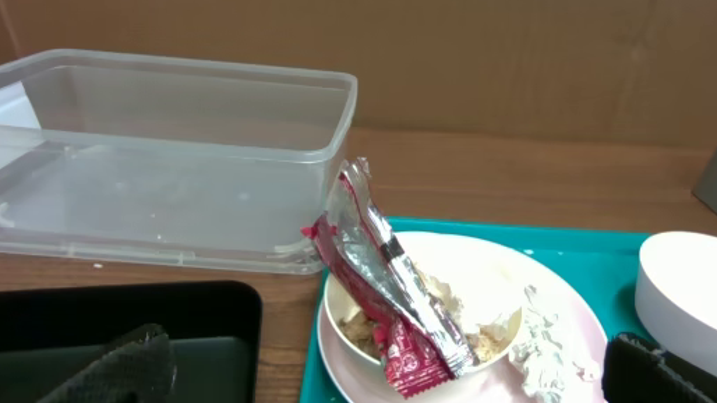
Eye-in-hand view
Operator: Would the black tray at (21, 333) sit on the right once the photo is rotated through 180 degrees?
Robot: yes
Operator: If you covered the right half of this photo with your hand, would most of the teal tray at (592, 257) still be visible?
Robot: no
